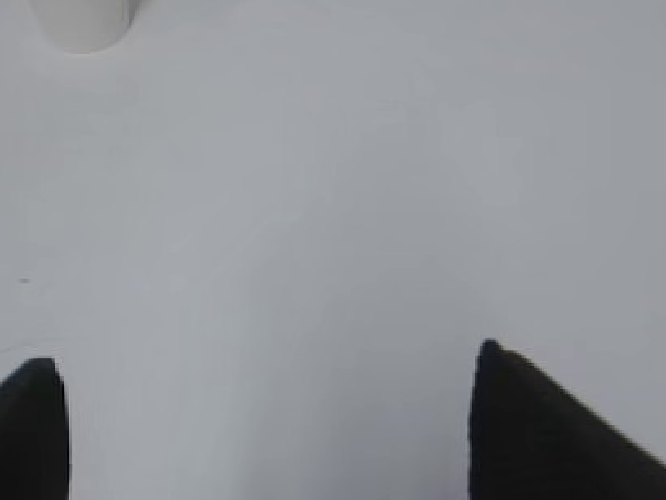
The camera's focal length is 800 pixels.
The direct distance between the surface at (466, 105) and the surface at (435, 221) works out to 8.6 cm.
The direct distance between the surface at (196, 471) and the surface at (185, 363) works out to 5.0 cm.
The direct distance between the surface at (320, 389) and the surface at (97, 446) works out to 9.7 cm.
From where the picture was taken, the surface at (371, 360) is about 35.8 cm away.
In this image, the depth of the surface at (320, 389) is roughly 34.9 cm.
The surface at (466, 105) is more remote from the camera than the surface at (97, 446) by 12.5 cm.
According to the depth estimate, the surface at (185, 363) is 35.5 cm from the camera.
